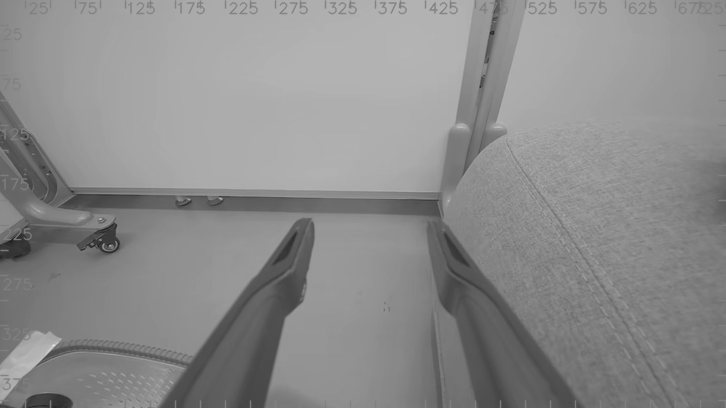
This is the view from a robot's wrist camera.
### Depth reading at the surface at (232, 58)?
49.1 cm

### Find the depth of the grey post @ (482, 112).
52.0 cm

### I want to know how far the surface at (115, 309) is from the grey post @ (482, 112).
76.1 cm

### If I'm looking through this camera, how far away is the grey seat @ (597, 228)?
15.3 cm

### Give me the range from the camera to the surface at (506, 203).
21.4 cm

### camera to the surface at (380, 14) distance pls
44.2 cm

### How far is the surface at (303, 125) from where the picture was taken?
55.6 cm

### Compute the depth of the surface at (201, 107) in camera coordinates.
54.7 cm

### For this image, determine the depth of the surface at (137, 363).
29.2 cm

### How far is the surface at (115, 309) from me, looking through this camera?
49.3 cm

